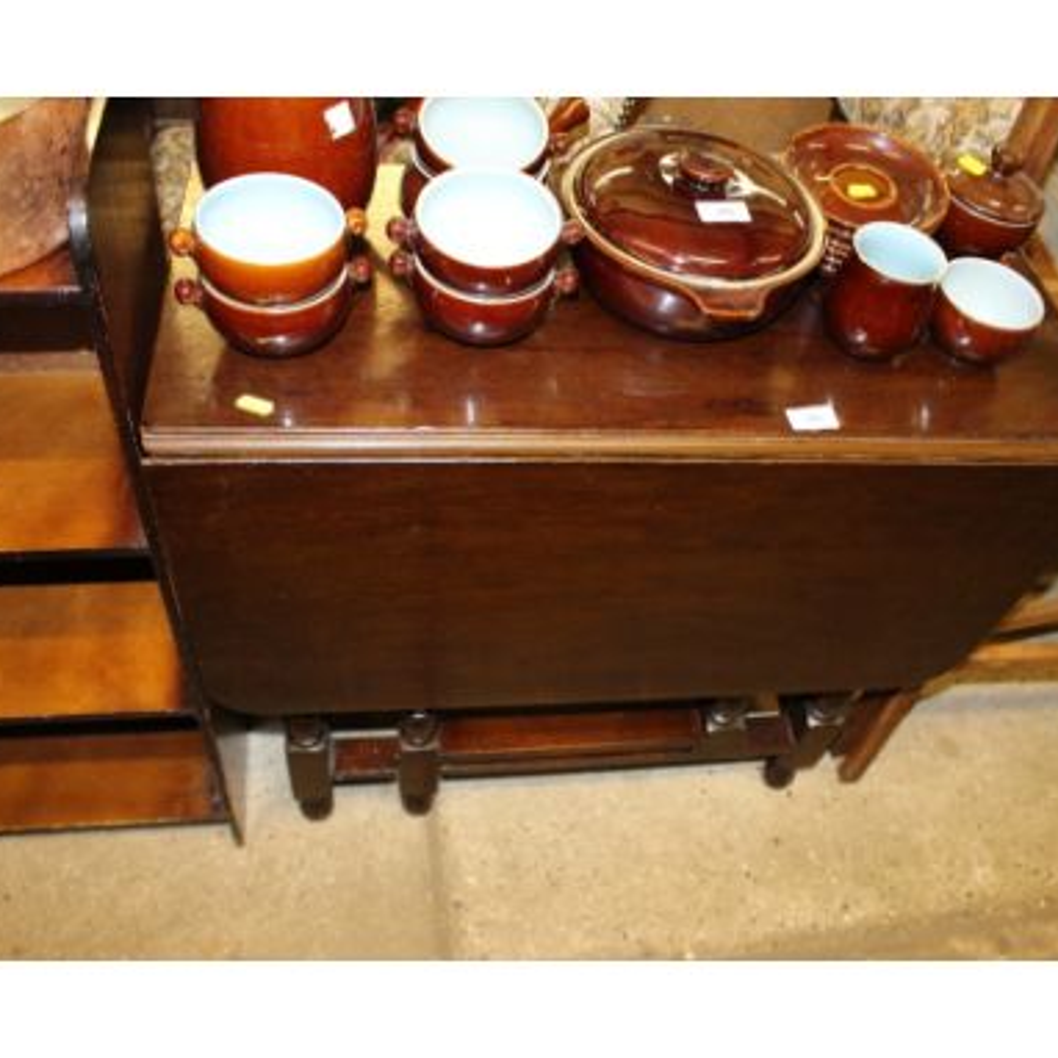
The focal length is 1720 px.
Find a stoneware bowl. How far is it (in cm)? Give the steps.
Location: (270, 239)
Edge pixels: (170, 239), (361, 234)
Size in pixels = sqrt((361 - 170)^2 + (239 - 234)^2) = 191 px
Real size: about 14.8 cm
Distance = focal length * real size / size in pixels = 1720 * 14.8 / 191 = 133.3 cm
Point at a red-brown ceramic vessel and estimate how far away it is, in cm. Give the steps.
Location: (691, 231)
Edge pixels: (560, 186), (807, 272)
Size in pixels = sqrt((807 - 560)^2 + (272 - 186)^2) = 262 px
Real size: about 21.1 cm
Distance = focal length * real size / size in pixels = 1720 * 21.1 / 262 = 138.5 cm
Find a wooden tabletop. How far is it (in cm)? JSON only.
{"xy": [616, 391], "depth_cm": 137.8}
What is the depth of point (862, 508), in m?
1.426
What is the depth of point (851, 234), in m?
1.459
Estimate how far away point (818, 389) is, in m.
1.411
